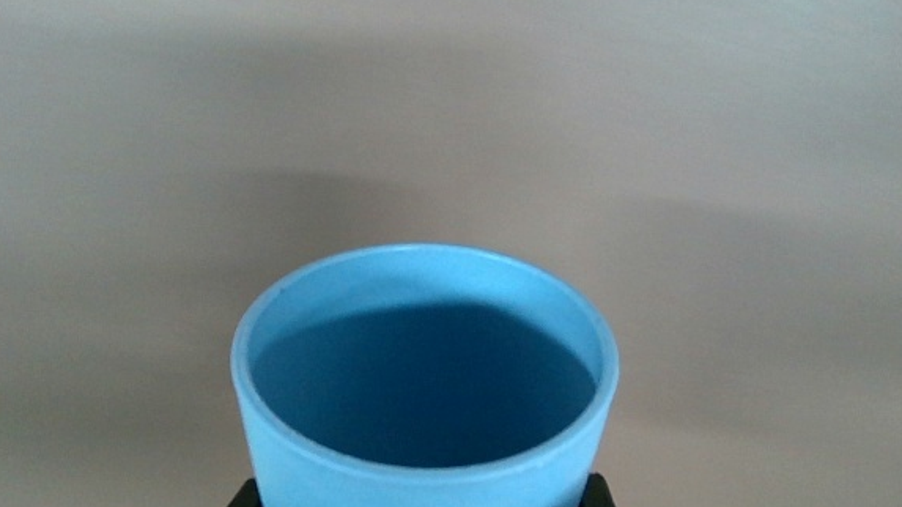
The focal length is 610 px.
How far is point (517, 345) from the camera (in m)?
0.16
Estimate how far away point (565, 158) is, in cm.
27.3
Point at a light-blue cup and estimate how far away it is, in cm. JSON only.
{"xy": [427, 386], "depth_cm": 17.9}
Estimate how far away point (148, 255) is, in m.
0.31
